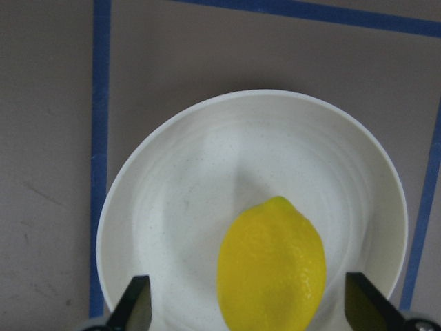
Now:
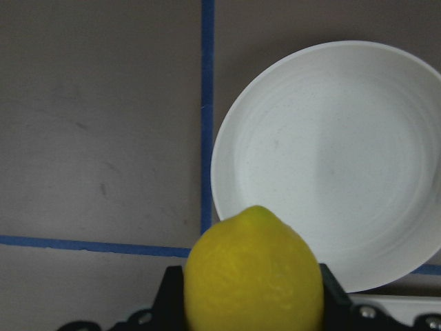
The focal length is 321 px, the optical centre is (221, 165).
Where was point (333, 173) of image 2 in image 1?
hidden
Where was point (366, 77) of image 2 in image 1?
[291, 131]
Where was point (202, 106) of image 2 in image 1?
[92, 155]
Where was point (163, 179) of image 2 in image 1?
[38, 248]
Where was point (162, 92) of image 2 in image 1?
[36, 135]
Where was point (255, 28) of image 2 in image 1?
[162, 64]
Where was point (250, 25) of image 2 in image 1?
[155, 59]
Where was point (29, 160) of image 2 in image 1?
out of view
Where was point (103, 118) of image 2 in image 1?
out of view
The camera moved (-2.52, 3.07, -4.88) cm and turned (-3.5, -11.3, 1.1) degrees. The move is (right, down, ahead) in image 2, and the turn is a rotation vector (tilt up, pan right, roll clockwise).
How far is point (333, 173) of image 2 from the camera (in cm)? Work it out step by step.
In image 1: hidden, so can't triangulate
Depth by eye ≈ 26.7 cm
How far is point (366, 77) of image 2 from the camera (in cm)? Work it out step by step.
In image 1: (291, 131)
Lens distortion: small
Corrected for the turn = (291, 131) rotated by (3.5, 11.3, -1.1) degrees = (361, 106)
Parallax in y = 106 - 77 = 29 px
Pixels from centre = 106 - 165 = -59 px
Depth = (focal length × move down - pixels from centre × move ahead) / parallax = (321 × 3.07 - (-59) × (-4.88)) / 29 = (985.47 - 287.92) / 29 = 697.55 / 29 = 24.1 cm
